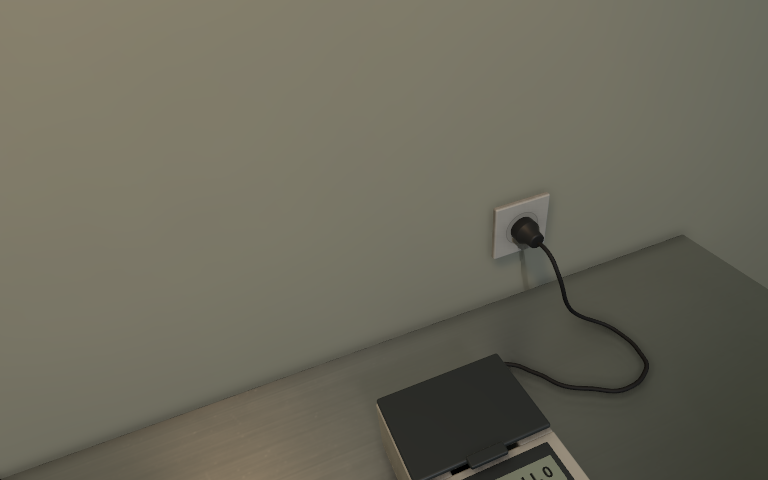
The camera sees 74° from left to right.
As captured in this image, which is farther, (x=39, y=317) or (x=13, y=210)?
(x=39, y=317)

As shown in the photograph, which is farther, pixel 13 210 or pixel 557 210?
pixel 557 210

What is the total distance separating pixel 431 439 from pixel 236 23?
0.425 metres

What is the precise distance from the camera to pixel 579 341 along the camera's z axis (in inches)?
27.42

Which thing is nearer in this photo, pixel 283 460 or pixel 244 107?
pixel 244 107

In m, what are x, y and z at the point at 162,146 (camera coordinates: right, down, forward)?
(-0.207, -0.087, 0.476)

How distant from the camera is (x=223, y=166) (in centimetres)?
50.8

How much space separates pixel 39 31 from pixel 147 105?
0.300ft

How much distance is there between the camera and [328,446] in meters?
0.605

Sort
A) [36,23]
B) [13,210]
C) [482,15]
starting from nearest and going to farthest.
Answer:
1. [36,23]
2. [13,210]
3. [482,15]

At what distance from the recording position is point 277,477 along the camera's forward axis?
58.0cm

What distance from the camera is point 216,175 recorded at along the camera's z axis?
51.0 centimetres

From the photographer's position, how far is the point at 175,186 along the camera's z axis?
1.644 ft

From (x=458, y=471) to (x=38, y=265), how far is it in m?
0.462

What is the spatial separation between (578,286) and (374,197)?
0.382 m

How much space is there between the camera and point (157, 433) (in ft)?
2.106

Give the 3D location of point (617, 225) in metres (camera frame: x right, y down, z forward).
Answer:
(0.361, -0.022, 0.788)

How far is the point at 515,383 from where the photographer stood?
54.2 cm

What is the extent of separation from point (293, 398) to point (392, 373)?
0.134m

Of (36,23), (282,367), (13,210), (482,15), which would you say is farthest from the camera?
(282,367)

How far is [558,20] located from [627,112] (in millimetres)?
184

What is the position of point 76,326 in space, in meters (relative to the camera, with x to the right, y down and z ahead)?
(-0.328, 0.092, 0.544)

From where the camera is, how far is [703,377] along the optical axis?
63.3cm
